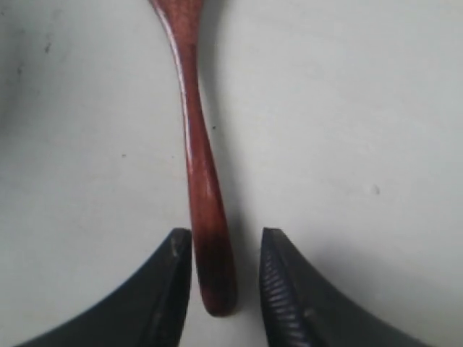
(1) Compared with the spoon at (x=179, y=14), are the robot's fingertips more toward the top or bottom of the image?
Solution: Bottom.
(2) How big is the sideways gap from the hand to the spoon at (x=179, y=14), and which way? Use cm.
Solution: 1.9 centimeters to the left.
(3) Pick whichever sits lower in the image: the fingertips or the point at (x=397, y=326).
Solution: The point at (x=397, y=326).
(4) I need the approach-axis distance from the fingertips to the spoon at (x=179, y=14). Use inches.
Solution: ~2.0 inches.
